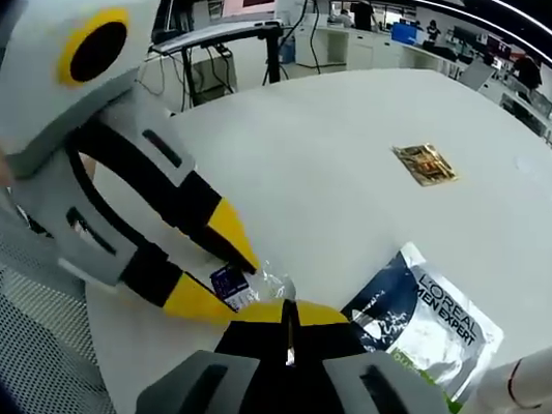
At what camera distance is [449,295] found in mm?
106

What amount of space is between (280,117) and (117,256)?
265 millimetres

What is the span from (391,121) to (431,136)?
63 mm

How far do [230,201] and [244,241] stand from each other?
0.217 ft

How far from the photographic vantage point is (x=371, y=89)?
0.36m

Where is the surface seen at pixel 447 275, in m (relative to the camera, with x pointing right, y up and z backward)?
(0.125, -0.052, -0.118)

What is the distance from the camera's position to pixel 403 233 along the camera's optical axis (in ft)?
0.49

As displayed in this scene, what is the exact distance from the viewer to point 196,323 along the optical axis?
0.12 meters

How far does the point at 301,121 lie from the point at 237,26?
0.31m

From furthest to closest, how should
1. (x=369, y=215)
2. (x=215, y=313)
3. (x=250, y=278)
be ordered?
(x=369, y=215), (x=250, y=278), (x=215, y=313)

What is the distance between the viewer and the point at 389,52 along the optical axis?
1.70 meters

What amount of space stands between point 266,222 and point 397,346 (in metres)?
0.13

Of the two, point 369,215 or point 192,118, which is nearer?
point 369,215

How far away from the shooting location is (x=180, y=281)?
0.299ft

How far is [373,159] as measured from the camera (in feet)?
0.69

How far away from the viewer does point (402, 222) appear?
0.15m

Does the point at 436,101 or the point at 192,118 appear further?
the point at 436,101

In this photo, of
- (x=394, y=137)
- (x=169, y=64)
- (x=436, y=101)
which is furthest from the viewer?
(x=169, y=64)

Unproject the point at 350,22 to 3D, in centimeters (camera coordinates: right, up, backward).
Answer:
(126.6, 333.8, -271.0)

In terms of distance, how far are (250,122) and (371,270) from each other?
237 mm

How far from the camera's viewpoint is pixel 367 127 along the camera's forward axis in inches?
10.08

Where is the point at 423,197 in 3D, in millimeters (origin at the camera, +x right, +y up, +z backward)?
(136, 9, -171)

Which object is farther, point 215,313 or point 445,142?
point 445,142
